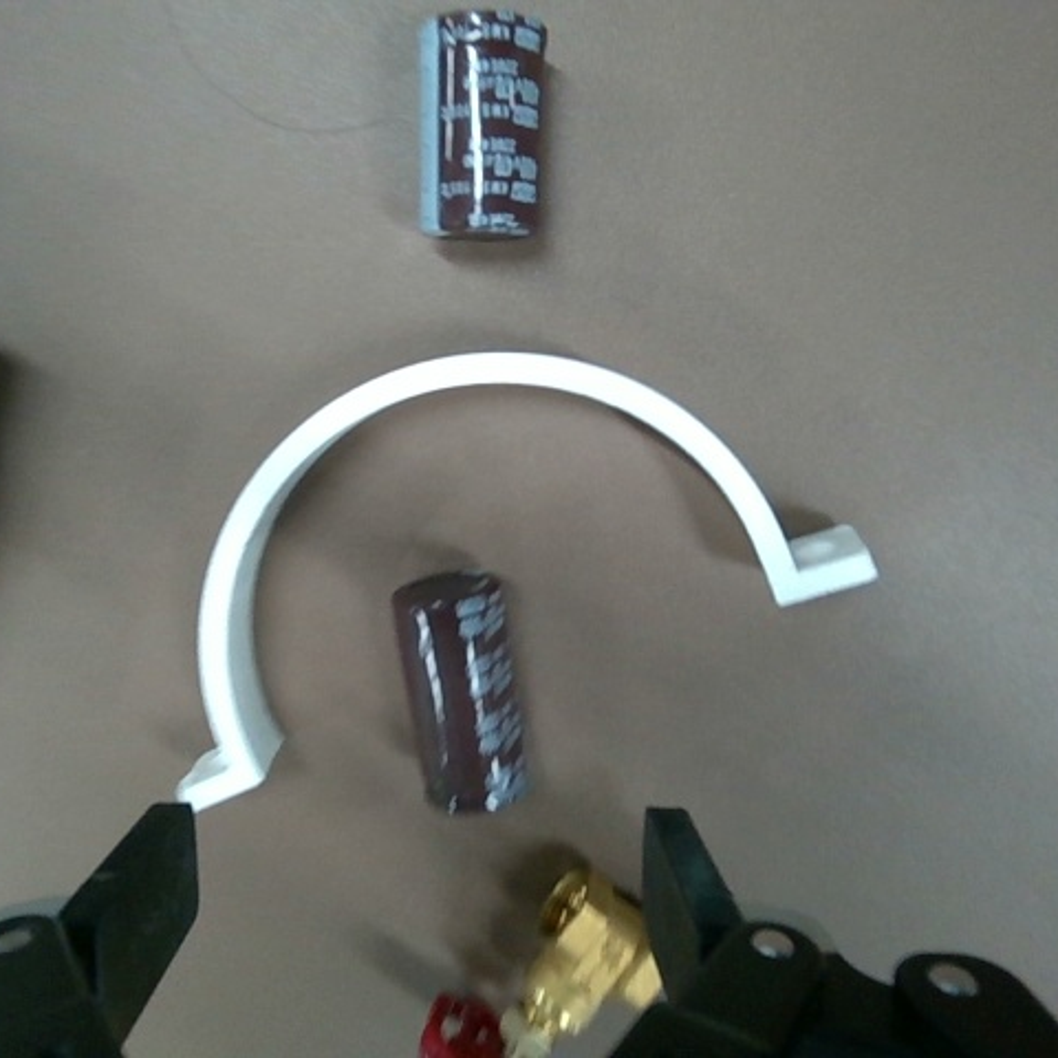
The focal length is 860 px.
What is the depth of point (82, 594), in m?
0.254
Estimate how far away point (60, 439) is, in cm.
24.3
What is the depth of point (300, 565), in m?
0.248
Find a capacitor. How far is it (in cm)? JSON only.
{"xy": [466, 688], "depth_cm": 22.6}
